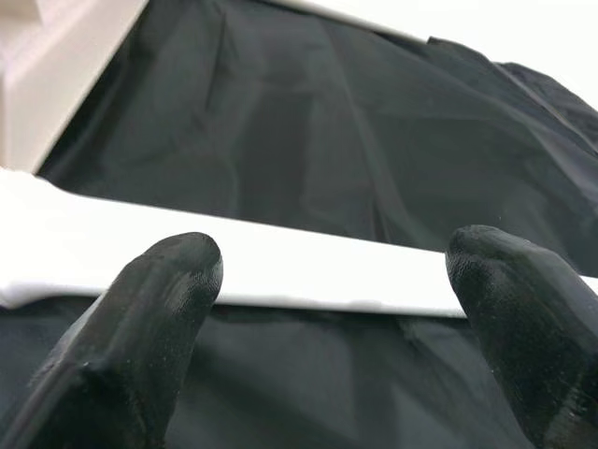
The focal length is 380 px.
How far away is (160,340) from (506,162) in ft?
1.239

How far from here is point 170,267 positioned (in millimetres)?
74

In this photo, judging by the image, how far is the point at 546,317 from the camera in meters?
0.065

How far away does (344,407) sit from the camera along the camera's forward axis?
5.93 inches

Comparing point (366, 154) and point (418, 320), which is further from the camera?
point (366, 154)

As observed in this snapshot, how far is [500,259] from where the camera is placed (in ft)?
0.257

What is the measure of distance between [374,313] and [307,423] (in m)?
0.060

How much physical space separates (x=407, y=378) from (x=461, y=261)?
3.67 inches

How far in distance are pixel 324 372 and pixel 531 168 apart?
1.048 feet

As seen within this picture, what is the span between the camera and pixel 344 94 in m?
0.364

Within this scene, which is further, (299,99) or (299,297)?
(299,99)

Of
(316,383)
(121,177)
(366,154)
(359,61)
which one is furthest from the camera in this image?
(359,61)

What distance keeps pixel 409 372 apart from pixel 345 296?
44 mm

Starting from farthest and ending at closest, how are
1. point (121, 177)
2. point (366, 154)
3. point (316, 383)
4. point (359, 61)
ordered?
point (359, 61) → point (366, 154) → point (121, 177) → point (316, 383)

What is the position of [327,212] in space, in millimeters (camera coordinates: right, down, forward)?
(16, -7, 234)

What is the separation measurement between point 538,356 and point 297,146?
0.764 ft

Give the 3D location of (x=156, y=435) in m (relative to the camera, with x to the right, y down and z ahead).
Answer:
(-0.026, 0.038, 0.068)

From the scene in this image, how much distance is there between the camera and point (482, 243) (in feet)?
0.282

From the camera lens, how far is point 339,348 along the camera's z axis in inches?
6.55

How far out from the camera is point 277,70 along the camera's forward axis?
357 mm

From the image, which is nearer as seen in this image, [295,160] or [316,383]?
[316,383]

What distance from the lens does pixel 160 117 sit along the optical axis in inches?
10.47

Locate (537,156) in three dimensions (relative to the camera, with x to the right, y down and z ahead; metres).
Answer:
(0.244, -0.070, 0.391)
